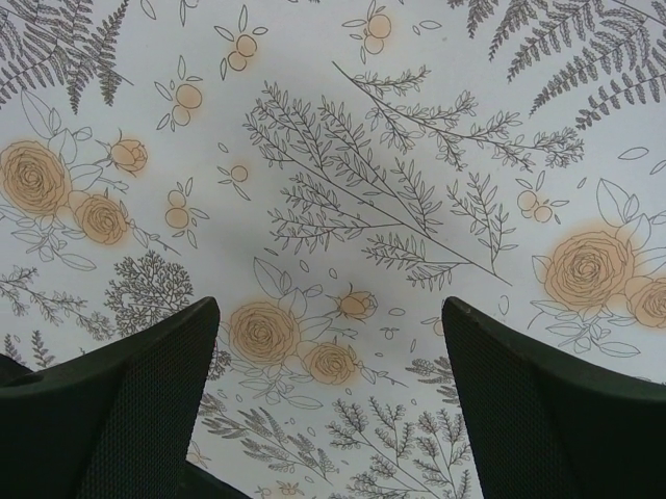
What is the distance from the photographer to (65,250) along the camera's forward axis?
0.23m

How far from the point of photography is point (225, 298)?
0.735ft

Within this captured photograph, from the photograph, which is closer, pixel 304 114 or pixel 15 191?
pixel 304 114

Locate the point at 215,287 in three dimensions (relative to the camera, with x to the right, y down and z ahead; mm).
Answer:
(-64, 18, 222)

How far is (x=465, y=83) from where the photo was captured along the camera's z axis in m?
0.18

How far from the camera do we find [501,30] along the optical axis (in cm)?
17.5

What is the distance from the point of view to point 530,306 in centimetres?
20.9

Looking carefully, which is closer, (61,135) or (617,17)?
(617,17)

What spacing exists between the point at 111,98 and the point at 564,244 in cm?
23.3

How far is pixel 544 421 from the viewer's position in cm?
7.8

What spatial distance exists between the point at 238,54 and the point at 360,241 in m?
0.10

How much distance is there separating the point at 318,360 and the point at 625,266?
0.16 metres

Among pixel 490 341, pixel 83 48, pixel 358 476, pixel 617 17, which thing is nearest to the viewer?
pixel 490 341

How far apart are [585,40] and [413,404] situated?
0.20 m

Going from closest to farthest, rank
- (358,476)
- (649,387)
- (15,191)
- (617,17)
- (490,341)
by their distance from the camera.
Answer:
1. (649,387)
2. (490,341)
3. (617,17)
4. (15,191)
5. (358,476)

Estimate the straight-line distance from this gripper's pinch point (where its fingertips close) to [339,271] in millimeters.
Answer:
65

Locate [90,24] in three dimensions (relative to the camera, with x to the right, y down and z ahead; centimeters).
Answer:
(-11.4, -10.8, 19.0)

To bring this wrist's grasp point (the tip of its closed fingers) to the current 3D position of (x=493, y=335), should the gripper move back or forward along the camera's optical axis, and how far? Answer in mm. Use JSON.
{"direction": "back", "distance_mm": 45}

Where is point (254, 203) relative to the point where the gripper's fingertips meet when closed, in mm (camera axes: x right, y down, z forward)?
(-39, -45, 58)

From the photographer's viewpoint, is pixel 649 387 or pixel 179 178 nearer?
pixel 649 387

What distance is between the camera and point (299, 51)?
18.5cm

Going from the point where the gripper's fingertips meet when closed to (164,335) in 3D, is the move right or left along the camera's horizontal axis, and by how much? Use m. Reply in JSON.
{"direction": "left", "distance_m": 0.042}

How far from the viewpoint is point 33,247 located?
226 mm

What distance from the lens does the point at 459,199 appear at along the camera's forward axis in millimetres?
197

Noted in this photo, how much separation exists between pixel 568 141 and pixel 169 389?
19.1 centimetres

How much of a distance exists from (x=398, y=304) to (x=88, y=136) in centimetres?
18.0

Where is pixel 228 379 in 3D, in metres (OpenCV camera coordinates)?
(-0.061, 0.074, 0.239)
